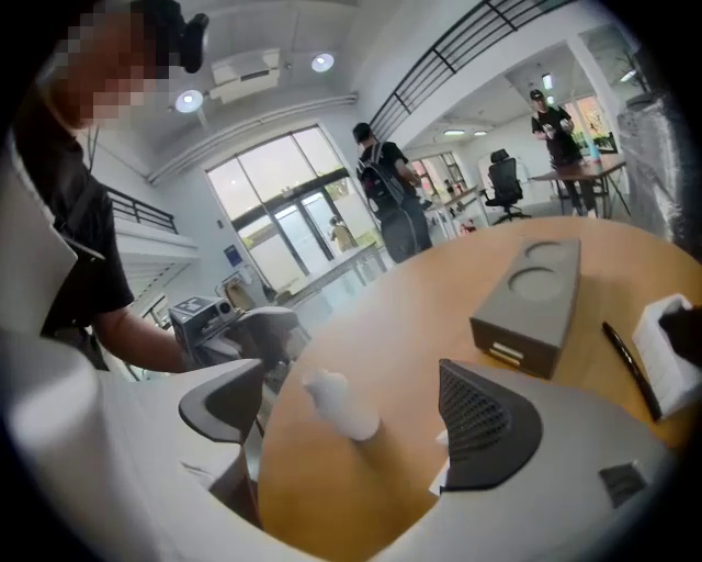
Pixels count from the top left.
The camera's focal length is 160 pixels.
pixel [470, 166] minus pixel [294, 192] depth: 2.2 metres.
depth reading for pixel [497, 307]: 0.2 metres.
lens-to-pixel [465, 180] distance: 7.8 metres.
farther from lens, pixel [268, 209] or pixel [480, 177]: Pixel [480, 177].
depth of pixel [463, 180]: 8.0 metres.
